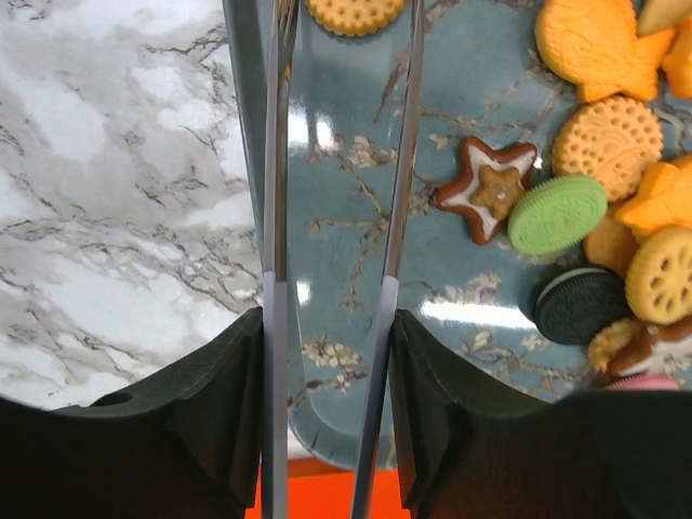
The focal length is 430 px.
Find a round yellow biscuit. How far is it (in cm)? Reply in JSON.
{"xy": [660, 275], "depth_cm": 18.4}
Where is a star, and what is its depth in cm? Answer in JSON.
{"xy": [493, 178], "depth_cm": 19.0}
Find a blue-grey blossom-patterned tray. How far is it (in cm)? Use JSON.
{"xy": [489, 87], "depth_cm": 19.5}
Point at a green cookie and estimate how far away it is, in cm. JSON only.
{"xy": [566, 208], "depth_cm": 18.5}
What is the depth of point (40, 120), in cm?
20.2
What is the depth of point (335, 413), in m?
0.248
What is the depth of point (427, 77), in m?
0.194
